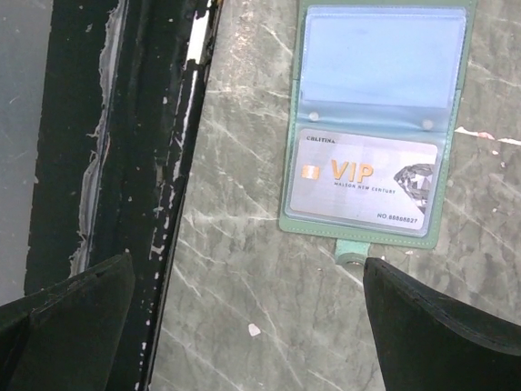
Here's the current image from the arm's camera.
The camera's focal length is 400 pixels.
[request] Does hugging the left side of the frame give more or less clearance from the pale credit card at pixel column 365, row 181 than hugging the right side?
A. less B. more
[reply] B
[request] Assuming x increases rightward, does the pale credit card at pixel column 365, row 181 have a smaller x-coordinate than the image's centre pixel?
A. yes B. no
[reply] B
